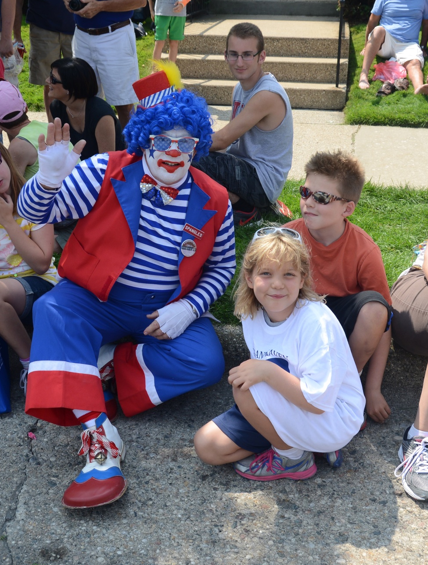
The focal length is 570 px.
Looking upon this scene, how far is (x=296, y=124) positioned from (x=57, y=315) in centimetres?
442

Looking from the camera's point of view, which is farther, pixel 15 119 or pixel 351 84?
pixel 351 84

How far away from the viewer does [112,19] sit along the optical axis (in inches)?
196

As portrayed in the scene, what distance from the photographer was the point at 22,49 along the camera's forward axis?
5.97 m

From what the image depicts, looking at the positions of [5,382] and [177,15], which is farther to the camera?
[177,15]

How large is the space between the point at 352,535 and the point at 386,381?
40.8 inches

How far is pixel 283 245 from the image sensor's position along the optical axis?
2.22 meters

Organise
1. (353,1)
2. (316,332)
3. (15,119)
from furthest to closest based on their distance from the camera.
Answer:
(353,1) > (15,119) > (316,332)

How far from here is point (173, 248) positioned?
2.71 metres

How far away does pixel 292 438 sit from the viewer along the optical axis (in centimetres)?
224

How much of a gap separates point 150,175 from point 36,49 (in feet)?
12.5

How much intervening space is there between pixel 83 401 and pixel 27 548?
572mm

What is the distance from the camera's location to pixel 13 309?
280 cm

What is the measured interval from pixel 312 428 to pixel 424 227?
225cm

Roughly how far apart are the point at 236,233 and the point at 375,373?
163 cm

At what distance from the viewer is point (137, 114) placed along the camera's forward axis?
2.65 m

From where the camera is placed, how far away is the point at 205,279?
9.39 ft

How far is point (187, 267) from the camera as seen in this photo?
2.72m

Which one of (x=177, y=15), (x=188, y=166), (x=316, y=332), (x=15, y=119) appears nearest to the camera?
(x=316, y=332)

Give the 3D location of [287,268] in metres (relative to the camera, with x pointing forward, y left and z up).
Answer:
(2.22, -0.29, 0.06)

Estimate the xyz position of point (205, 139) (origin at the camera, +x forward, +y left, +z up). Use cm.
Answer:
(271, 4, 68)

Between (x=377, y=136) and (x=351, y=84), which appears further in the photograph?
(x=351, y=84)

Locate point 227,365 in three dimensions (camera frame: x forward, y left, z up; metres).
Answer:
(3.16, -0.07, -0.46)
